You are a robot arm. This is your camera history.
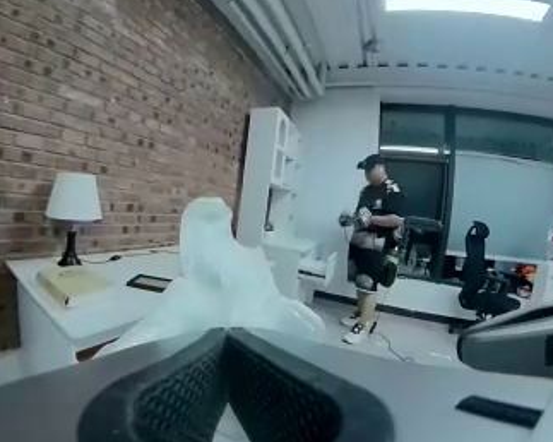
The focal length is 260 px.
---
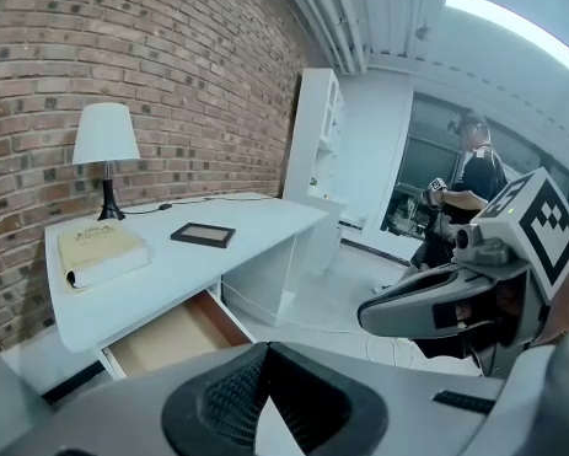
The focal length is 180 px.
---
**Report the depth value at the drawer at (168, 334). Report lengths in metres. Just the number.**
0.39

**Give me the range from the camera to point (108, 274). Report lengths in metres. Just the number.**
0.23

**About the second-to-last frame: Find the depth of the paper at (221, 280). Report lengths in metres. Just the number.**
0.11

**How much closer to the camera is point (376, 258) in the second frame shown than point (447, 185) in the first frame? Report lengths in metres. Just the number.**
0.42

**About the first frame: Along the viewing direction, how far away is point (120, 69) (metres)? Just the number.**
0.97

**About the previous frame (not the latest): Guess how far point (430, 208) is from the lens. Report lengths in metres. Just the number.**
3.17

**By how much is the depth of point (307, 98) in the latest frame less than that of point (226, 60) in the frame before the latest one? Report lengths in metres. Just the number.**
0.26

